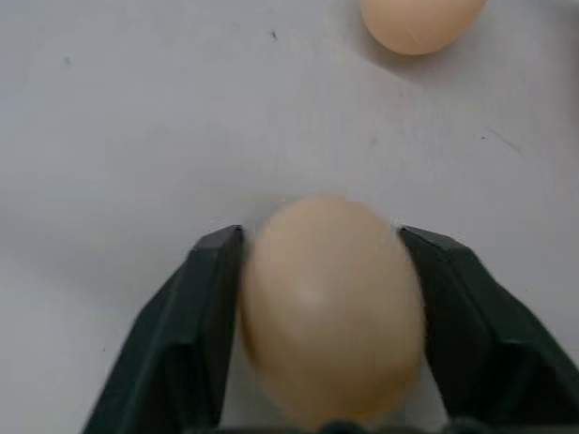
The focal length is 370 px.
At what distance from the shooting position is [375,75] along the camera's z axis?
122mm

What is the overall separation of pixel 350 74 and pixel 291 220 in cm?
6.5

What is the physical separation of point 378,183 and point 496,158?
4.0 centimetres

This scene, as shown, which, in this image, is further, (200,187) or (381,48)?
(381,48)

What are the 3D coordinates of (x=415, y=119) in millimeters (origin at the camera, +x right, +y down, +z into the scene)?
(40, -31, 118)

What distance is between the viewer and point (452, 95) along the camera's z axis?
0.122m

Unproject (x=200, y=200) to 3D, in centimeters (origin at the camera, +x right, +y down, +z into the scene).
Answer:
(-2.5, -0.5, 10.3)

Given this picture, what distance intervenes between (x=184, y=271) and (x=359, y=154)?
6.5 cm

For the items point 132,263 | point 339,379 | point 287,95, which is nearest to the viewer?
point 339,379

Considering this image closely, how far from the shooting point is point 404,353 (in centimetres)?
7.1

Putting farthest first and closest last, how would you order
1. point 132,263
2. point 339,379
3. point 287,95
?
point 287,95 → point 132,263 → point 339,379

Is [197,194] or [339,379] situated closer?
[339,379]

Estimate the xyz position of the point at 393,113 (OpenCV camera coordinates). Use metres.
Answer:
(0.033, -0.033, 0.118)

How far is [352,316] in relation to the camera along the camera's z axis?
6.8cm

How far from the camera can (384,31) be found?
11.3 cm

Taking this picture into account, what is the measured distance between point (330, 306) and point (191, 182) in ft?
0.187

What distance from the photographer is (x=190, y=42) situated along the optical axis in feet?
0.398

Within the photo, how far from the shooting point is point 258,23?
0.126 m

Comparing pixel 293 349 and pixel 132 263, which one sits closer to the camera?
pixel 293 349

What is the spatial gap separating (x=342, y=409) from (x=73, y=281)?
7.3 cm

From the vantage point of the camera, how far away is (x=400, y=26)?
107mm

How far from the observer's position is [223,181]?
0.347 feet

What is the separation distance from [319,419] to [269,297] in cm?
2.5
